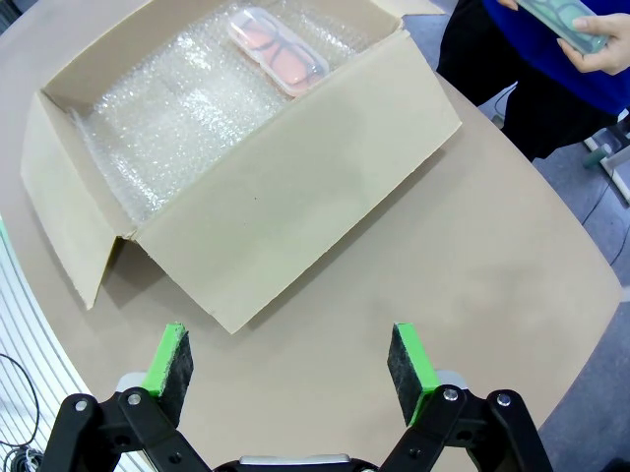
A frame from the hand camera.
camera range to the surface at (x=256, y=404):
13.3 in
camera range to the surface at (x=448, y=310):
14.2 in
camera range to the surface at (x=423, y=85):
13.4 in
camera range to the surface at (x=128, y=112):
15.8 in
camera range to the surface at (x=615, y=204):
48.0 in
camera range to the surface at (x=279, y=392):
13.5 in
